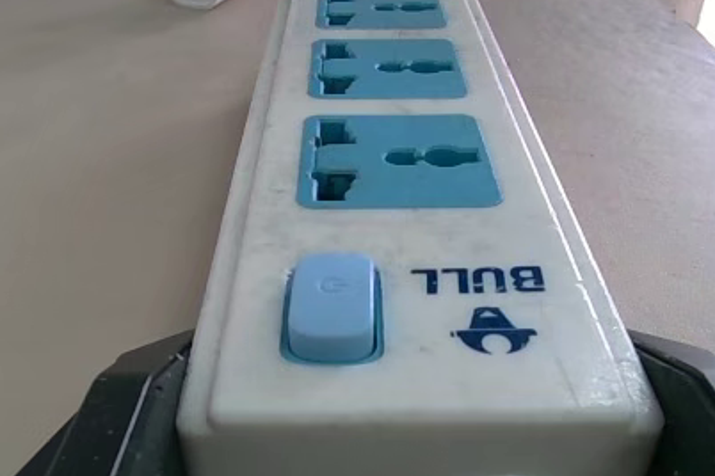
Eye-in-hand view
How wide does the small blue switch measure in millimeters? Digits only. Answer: 11
